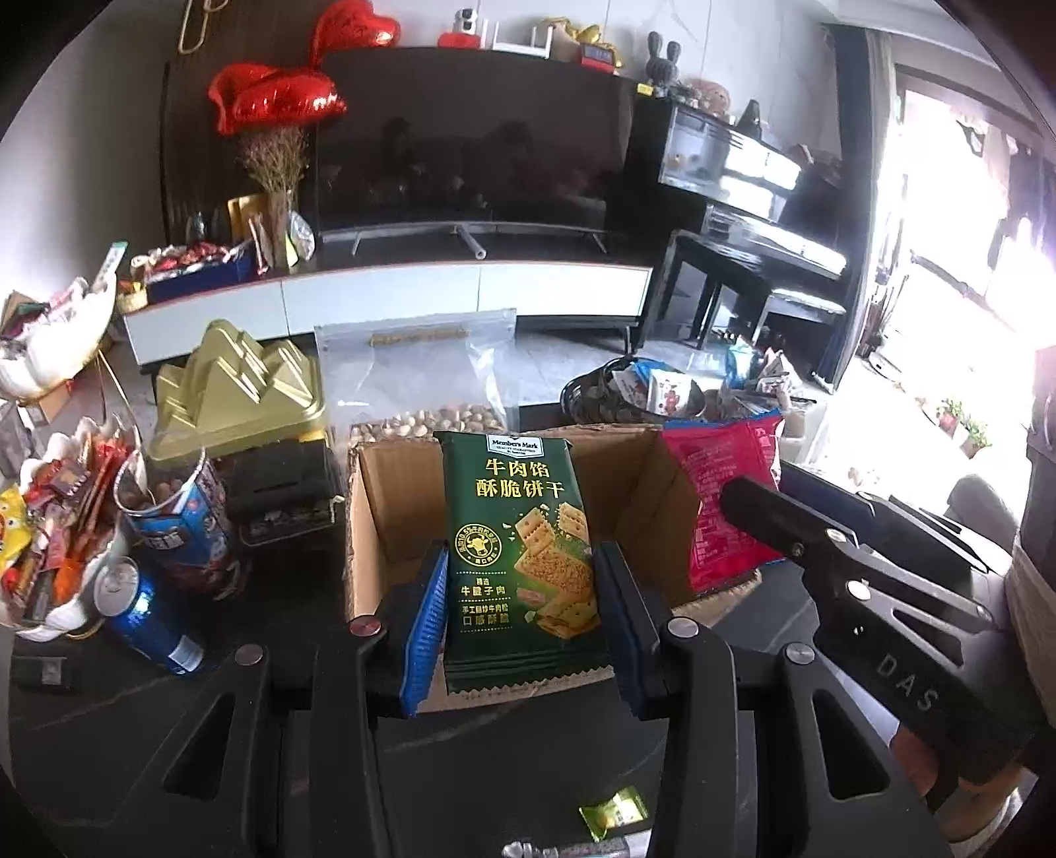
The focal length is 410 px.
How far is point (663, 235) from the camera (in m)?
1.333
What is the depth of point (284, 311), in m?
1.057
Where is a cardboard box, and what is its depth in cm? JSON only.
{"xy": [639, 501], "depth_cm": 34.3}
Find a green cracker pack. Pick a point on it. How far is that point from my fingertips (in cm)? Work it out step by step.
Where the fingertips would meet: at (522, 554), depth ≈ 13.1 cm
Green cracker pack: at (522, 606), depth ≈ 10.6 cm
Forward = object depth - fingertip depth = 10.6 - 13.1 = -2.5 cm
Right of the fingertips ≈ 0.0 cm
Down from the fingertips ≈ 0.9 cm
Straight-line distance = √(forward² + right² + down²) = √((-2.5)² + 0.0² + 0.9²) = 2.7 cm
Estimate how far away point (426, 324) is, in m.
0.367
